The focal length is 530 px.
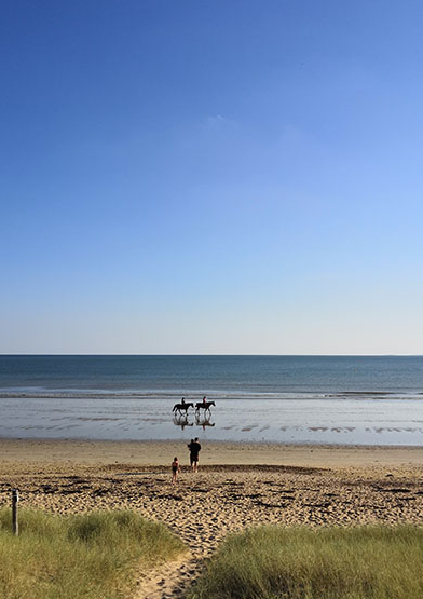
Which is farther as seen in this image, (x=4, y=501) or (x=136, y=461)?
(x=136, y=461)

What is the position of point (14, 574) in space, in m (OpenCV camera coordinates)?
(-2.93, 4.12, 7.62)

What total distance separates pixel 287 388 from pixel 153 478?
60.2 metres

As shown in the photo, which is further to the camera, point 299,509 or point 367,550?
point 299,509

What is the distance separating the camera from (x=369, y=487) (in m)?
18.8

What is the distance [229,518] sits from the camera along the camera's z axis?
14.4 metres

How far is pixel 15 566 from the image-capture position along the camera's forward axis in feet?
25.9

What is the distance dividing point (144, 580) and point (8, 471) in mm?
15751

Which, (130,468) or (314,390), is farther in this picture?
(314,390)

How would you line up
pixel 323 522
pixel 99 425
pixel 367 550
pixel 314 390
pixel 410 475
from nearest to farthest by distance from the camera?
pixel 367 550, pixel 323 522, pixel 410 475, pixel 99 425, pixel 314 390

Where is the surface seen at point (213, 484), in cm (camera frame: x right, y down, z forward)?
(6, 701, 1946)

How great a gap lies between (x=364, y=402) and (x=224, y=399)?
15492 mm

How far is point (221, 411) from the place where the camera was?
47399mm

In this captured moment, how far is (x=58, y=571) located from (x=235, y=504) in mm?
8963

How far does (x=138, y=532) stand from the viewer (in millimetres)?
11103

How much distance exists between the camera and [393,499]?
55.3ft

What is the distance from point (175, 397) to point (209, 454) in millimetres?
35751

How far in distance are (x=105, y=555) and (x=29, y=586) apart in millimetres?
1865

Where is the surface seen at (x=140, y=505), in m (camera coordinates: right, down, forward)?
(-2.18, 6.43, 15.95)

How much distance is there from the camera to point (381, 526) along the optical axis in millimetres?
11628

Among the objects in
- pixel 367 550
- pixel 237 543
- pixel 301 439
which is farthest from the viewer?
pixel 301 439

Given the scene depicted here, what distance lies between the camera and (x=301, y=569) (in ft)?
26.0

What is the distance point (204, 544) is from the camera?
11.7 m
